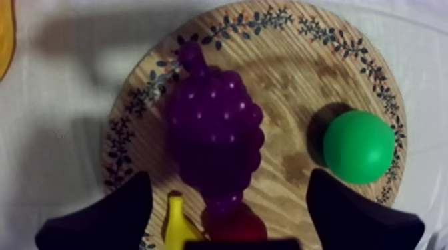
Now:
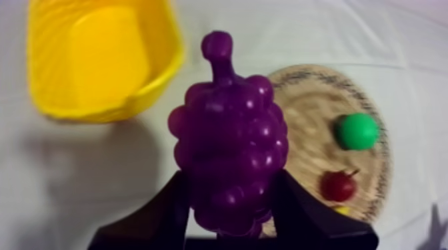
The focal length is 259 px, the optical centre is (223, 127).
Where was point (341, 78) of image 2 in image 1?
[351, 35]
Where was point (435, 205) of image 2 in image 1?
[436, 234]
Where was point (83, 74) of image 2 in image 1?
out of view
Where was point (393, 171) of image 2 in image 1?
[397, 196]
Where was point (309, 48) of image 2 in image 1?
out of view
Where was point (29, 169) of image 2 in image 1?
out of view
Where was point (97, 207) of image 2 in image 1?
out of view
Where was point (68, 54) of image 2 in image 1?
out of view
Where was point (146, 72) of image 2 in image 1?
out of view
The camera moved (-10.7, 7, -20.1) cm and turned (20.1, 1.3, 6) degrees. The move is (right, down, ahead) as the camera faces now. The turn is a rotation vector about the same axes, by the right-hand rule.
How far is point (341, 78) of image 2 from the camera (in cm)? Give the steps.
Match in image 1: (351, 35)
Lens distortion: too large to triangulate
Depth by eye ≈ 44.0 cm
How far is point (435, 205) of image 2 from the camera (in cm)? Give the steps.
Match in image 1: (436, 234)
Lens distortion: too large to triangulate
Depth by eye ≈ 45.7 cm
